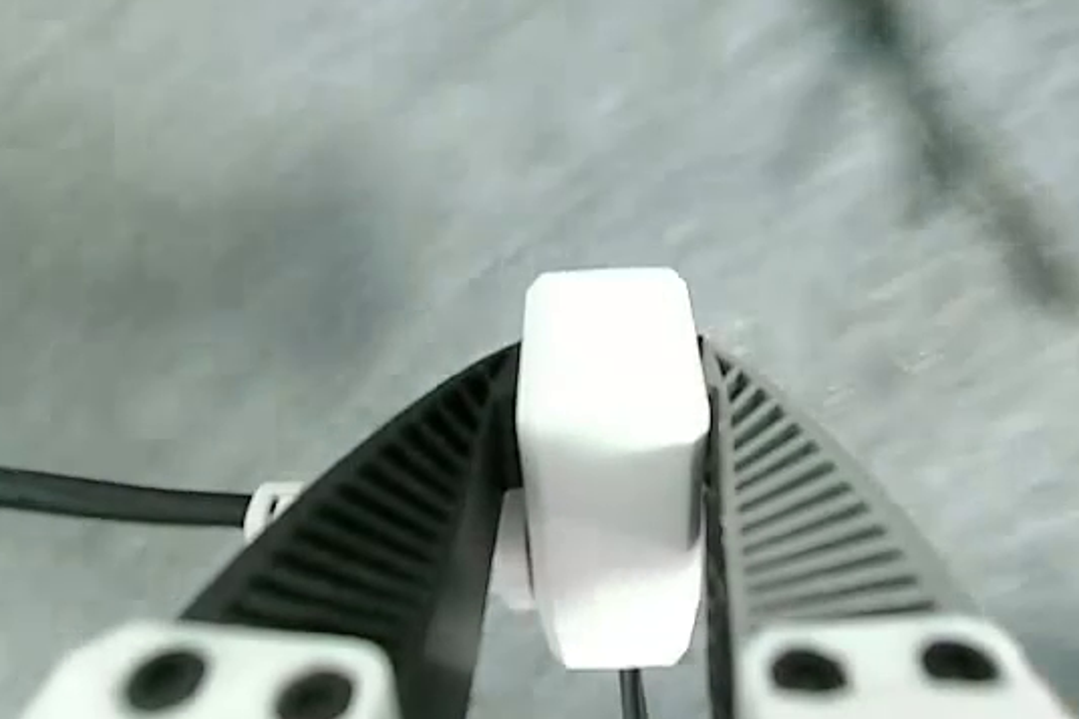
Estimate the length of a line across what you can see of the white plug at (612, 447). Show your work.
Physical size ≈ 6.2 cm
Edges: (612, 268), (612, 669)
Size in pixels = 669 - 268 = 401 px
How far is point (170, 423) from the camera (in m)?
0.220
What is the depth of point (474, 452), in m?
0.107
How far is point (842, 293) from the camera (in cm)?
19.7
